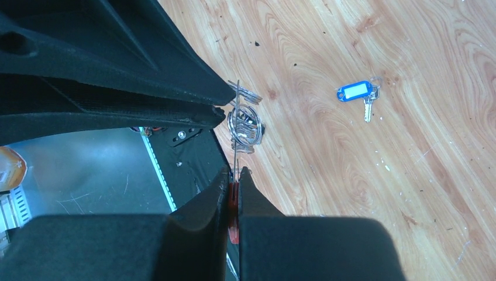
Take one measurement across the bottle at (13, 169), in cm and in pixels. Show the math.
True span ≈ 8.1 cm
Edges: (13, 150), (13, 188)
Apparent span = 188 - 150 = 38 px
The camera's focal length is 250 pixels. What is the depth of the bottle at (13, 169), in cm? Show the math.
Depth = focal length × true span / apparent span = 250 × 8.1 / 38 = 53.3 cm
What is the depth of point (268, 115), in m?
0.403
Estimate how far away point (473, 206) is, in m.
0.319
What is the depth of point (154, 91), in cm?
10.4
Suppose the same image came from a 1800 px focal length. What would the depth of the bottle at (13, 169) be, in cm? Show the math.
Depth = focal length × true span / apparent span = 1800 × 8.1 / 38 = 383.7 cm
